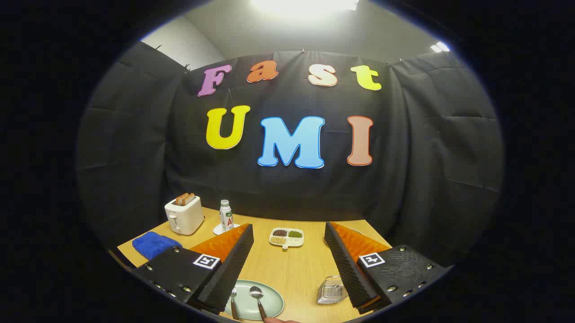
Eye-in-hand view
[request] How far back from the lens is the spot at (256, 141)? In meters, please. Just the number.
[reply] 0.801
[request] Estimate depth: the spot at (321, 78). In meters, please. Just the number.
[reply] 0.746
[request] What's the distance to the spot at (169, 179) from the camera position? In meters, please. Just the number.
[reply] 0.888
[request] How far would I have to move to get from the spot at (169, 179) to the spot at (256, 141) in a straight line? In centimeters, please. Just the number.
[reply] 84.0
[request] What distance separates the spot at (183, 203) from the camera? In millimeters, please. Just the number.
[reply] 559
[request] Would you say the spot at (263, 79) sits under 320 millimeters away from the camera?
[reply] No.
